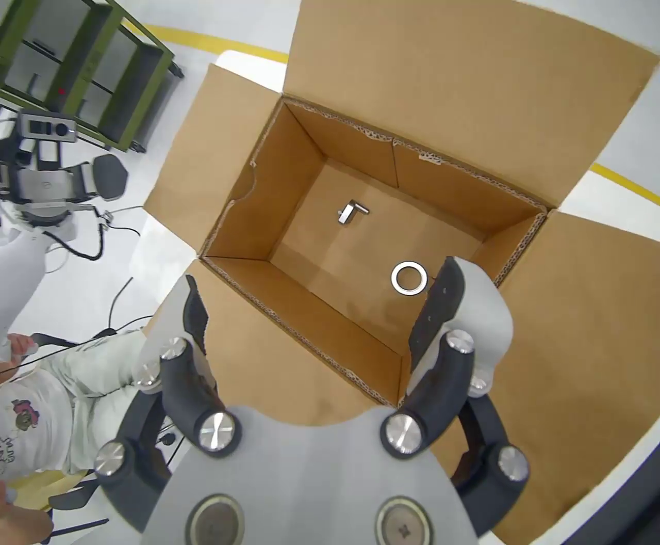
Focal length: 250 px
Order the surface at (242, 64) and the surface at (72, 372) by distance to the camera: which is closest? That's the surface at (242, 64).
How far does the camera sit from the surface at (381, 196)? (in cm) I'd estimate 39.3 centimeters.
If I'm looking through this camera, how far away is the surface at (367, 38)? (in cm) It's 22.0 centimeters away.
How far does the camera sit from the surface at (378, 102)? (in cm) 23.2 centimeters.
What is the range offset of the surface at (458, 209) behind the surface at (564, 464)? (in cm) Looks like 16.6 centimeters.
